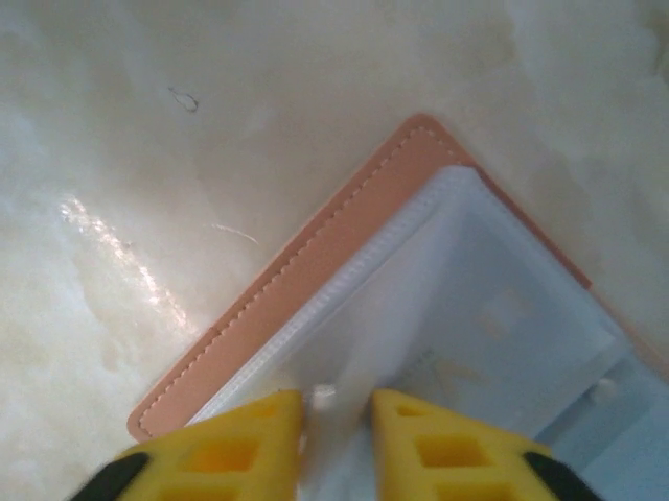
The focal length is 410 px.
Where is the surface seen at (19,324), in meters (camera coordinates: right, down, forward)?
(-0.078, 0.017, 0.101)

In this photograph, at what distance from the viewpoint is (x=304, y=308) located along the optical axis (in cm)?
10.0

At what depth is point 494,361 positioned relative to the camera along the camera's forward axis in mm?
101

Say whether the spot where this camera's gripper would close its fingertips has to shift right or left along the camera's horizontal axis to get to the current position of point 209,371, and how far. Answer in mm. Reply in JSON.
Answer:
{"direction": "left", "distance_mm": 32}

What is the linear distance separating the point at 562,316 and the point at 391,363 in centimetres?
4.4

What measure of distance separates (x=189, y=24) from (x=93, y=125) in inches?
1.27

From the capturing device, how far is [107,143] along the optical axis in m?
0.10

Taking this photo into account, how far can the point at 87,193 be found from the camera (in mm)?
97

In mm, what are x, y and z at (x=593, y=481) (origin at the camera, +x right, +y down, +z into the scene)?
(65, 57, 103)

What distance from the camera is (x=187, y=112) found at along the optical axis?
0.311 feet

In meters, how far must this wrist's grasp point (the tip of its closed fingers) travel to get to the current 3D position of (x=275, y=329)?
0.02

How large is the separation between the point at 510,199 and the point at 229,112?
0.07m

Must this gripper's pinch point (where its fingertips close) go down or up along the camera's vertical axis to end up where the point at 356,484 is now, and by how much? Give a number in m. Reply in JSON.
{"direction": "down", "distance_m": 0.022}

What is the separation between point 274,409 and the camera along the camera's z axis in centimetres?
8.0

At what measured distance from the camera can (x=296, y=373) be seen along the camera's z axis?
10.1 centimetres

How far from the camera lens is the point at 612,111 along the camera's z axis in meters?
0.10

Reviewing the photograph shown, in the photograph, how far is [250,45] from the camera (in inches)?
3.67

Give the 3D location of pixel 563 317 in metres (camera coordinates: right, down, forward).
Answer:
(0.057, 0.016, 0.101)

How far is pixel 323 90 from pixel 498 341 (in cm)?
7.4

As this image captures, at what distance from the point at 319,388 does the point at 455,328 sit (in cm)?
3.7

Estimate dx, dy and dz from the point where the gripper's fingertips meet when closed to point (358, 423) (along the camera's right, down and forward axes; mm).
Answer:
(5, 7, 9)

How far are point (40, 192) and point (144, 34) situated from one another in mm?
44
